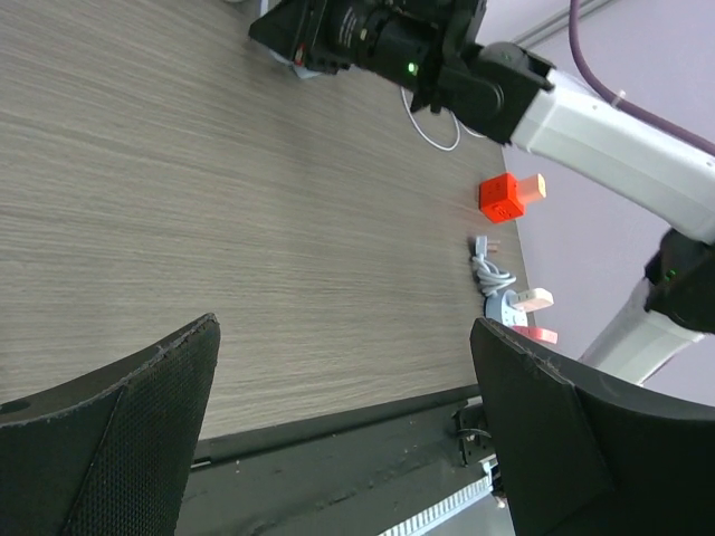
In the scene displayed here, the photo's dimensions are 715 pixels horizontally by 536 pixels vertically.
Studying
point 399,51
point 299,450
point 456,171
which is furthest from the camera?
point 456,171

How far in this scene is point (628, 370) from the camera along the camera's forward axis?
44.5 cm

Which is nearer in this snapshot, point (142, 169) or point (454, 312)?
point (142, 169)

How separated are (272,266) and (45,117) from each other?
8.18 inches

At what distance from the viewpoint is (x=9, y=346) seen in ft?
0.864

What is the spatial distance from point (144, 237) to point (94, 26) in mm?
175

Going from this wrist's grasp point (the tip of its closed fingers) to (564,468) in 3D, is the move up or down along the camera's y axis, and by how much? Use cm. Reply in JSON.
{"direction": "down", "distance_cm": 2.1}

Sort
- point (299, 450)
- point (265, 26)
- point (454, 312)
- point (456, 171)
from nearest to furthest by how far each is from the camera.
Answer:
point (299, 450)
point (265, 26)
point (454, 312)
point (456, 171)

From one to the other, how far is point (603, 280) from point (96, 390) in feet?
2.975

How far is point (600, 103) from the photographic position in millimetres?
339

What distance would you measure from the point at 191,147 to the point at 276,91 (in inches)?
5.52

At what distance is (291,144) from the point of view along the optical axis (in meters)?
0.475

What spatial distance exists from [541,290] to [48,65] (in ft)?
2.141

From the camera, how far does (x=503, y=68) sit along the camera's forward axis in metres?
0.333

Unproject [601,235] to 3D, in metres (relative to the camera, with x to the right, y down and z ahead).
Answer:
(0.468, -0.068, 0.838)

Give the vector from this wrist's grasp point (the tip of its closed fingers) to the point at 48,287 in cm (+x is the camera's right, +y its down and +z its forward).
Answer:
(-20.0, -0.7, 13.5)

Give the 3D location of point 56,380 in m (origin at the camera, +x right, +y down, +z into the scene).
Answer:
(-0.192, 0.070, 0.276)

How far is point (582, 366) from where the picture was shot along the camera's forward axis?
0.099m

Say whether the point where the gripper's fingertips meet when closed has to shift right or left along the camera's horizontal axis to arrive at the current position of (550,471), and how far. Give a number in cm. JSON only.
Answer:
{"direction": "right", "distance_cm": 4.4}

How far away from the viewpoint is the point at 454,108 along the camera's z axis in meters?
0.354

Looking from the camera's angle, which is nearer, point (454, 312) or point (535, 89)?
point (535, 89)

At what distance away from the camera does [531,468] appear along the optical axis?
102 mm

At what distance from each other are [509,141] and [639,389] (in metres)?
0.313

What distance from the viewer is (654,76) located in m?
0.801

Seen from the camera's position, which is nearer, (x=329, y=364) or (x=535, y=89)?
(x=535, y=89)

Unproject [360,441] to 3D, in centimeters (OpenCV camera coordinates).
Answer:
(0.2, 17.6, 45.0)

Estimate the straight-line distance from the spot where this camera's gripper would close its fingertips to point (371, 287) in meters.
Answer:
0.371
